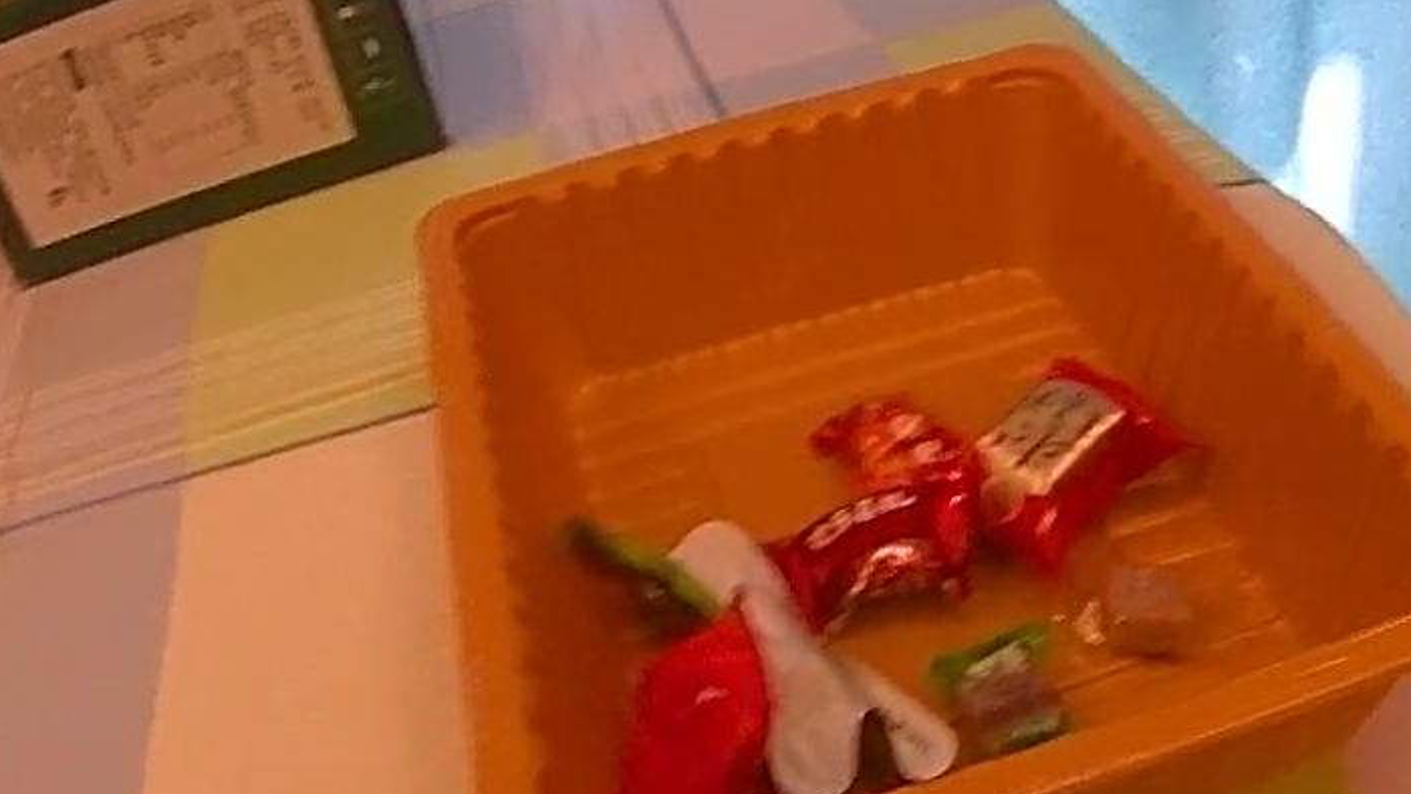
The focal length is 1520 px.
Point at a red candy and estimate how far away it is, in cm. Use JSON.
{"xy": [1083, 438], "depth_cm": 36.3}
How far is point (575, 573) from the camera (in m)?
0.377
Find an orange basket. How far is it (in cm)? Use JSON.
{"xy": [646, 329], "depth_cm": 47.1}
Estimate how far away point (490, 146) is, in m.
0.616
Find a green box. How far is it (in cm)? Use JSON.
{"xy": [208, 65], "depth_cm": 58.3}
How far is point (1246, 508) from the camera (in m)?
0.359
